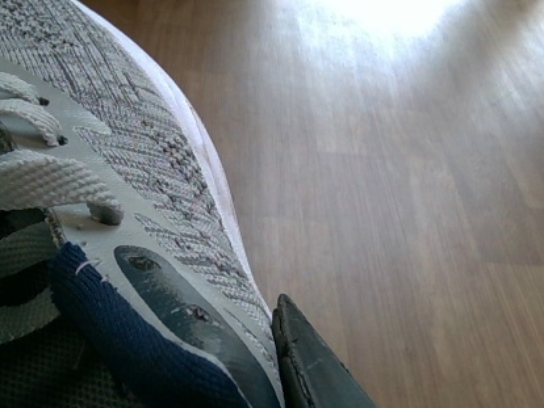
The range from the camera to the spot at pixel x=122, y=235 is 8.2 cm.
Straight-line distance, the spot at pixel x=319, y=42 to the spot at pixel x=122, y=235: 101.7 cm.
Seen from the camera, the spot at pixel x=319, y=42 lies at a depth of 103.9 cm.
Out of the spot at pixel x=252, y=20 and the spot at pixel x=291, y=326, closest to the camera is the spot at pixel x=291, y=326.
